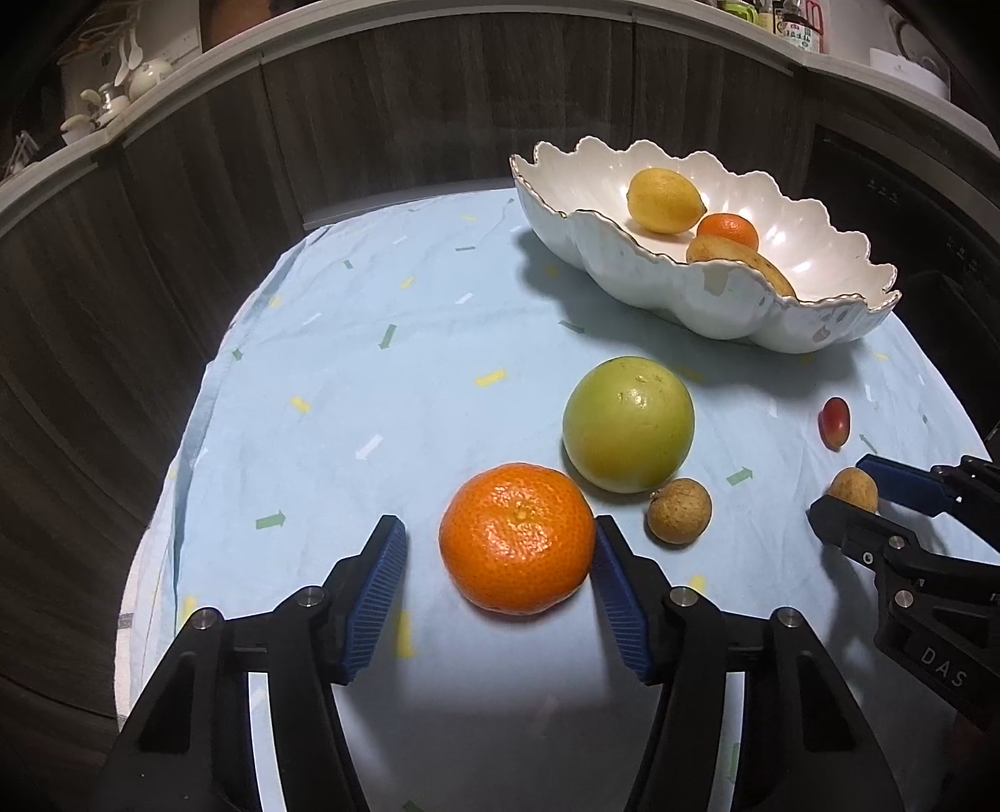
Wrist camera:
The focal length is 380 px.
Operator: Quick check: width of the orange (centimeters)? Just the number.
Robot: 4
Operator: What's the z-distance of the green fruit from the camera (centimeters)? Just the number.
Robot: 11
